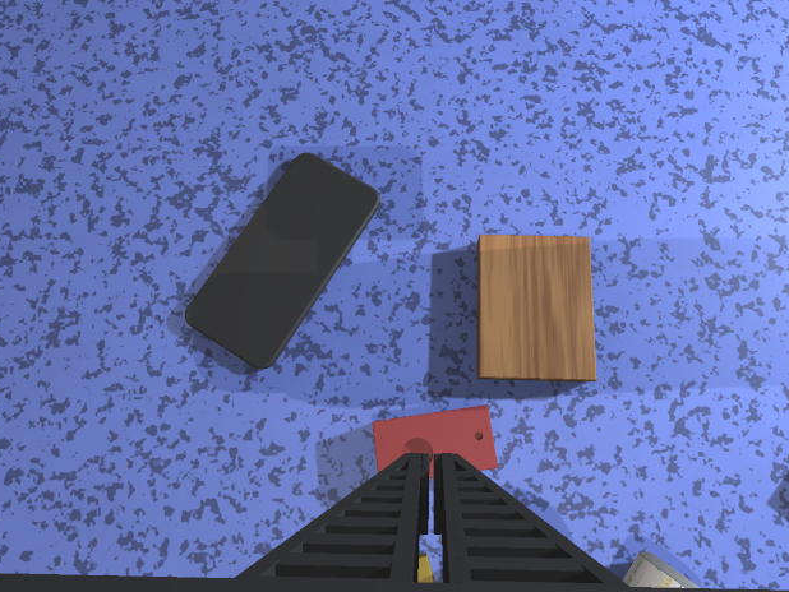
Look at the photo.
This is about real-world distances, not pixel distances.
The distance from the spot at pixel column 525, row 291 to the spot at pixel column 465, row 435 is 10.3 centimetres.
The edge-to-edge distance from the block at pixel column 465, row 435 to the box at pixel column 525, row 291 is 1.7 centimetres.
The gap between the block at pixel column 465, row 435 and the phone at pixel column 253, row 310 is 8.0 centimetres.
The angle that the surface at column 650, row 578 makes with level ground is 60 deg.
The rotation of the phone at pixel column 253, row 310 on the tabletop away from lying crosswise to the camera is 58 deg.
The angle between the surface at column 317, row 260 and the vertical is 90 deg.
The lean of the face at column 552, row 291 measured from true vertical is 90 deg.
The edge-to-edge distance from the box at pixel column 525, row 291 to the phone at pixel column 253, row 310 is 7.7 centimetres.
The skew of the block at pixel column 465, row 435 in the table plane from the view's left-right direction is 8 deg.
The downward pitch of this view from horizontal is 77 deg.
